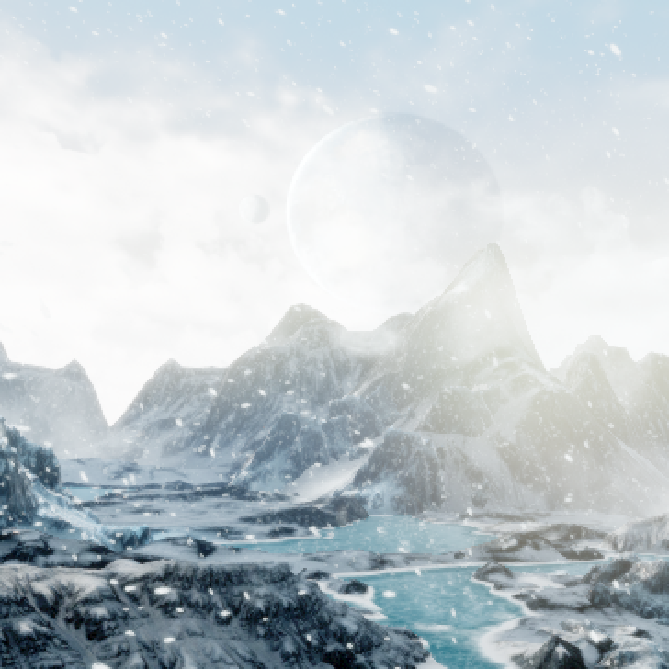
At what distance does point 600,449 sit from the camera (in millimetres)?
48271

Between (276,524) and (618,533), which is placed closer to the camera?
(618,533)

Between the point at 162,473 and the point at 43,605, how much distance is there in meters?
67.9

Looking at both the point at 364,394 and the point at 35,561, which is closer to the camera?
the point at 35,561

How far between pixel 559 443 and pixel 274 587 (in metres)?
42.6

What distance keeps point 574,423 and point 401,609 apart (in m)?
39.3

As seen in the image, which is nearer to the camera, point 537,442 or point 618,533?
point 618,533

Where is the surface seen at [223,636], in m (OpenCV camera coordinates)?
(-1.47, 4.30, 9.15)

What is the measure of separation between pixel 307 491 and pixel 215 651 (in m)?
41.6

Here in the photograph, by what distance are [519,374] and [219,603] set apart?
53248 mm

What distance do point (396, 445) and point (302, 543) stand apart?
21.9 meters

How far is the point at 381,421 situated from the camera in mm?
63589

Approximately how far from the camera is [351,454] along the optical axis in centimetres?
5721

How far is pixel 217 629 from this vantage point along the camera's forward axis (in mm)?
9284

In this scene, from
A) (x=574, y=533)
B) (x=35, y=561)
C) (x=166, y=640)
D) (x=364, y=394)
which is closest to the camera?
(x=166, y=640)

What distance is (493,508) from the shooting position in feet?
140

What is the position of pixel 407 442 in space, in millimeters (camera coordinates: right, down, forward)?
(6124, 8542, 46924)

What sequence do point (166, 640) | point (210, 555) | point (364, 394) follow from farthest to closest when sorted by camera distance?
point (364, 394)
point (210, 555)
point (166, 640)

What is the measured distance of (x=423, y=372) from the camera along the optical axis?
224 feet

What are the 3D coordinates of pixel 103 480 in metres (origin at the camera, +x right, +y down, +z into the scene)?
(-23.74, 15.49, 68.92)

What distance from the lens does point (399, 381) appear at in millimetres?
68818

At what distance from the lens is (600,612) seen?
1293 centimetres

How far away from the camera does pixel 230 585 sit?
33.1 ft
